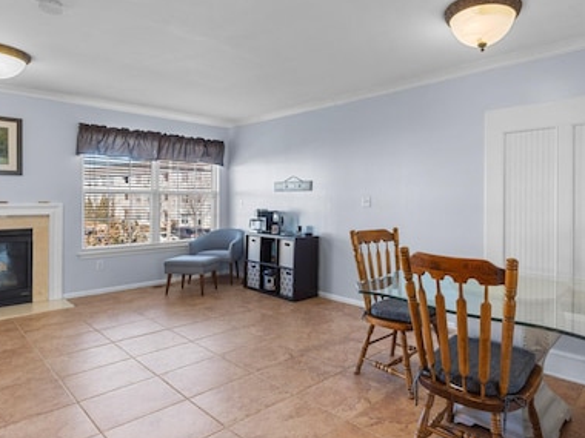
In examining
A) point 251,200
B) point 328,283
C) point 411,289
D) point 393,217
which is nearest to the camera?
point 411,289

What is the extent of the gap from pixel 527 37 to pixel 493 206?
1.26 m

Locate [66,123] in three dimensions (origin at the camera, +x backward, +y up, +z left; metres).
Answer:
(-5.19, 1.13, 2.52)

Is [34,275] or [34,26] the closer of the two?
[34,26]

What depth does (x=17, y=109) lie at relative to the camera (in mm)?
4921

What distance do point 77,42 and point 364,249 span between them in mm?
2954

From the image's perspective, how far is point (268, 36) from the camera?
2.89m

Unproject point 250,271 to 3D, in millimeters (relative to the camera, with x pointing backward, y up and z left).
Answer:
(-5465, -661, 485)

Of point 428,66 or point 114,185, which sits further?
point 114,185

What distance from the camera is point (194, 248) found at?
594 cm

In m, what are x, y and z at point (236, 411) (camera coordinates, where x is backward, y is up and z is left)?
(-2.45, -1.08, 0.28)

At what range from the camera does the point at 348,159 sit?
14.4 feet

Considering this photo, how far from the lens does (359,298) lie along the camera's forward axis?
4362 millimetres

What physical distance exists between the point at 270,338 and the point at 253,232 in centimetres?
208

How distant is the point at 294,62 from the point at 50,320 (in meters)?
3.40

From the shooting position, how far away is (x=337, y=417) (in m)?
2.28

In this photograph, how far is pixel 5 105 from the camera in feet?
16.0

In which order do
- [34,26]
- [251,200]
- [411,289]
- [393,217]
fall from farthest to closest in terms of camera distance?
[251,200], [393,217], [34,26], [411,289]

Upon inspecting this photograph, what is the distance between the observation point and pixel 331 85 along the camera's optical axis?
4.01 metres

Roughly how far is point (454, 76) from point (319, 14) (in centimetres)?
145

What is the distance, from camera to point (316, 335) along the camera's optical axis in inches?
141

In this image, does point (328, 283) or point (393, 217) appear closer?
point (393, 217)

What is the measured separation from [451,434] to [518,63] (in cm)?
260
